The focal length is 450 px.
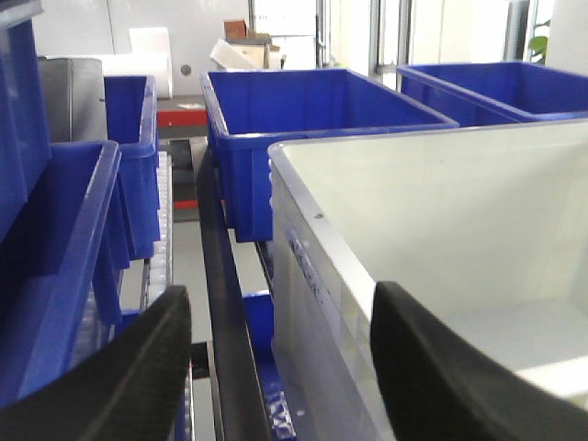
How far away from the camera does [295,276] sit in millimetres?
350

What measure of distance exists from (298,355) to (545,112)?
0.98 m

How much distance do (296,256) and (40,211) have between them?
34.5 centimetres

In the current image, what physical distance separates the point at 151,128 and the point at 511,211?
45.4cm

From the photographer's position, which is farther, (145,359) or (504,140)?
(504,140)

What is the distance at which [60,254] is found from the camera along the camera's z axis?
1.803ft

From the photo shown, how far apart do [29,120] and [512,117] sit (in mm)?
643

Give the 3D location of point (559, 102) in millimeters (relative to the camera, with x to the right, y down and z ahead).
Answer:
(636, -226, 1058)

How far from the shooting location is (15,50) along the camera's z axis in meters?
0.42

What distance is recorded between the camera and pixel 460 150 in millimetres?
442

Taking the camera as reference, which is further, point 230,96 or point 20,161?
point 230,96

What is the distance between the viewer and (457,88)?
0.86m

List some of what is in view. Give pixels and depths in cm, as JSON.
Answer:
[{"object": "bin", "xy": [459, 211], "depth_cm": 47.0}]

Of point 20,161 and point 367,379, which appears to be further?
point 20,161

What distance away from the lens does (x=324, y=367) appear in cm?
30.4

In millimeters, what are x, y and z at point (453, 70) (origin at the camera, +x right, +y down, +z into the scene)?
(405, -310, 1093)

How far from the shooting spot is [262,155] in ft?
1.98

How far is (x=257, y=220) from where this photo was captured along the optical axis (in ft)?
2.16
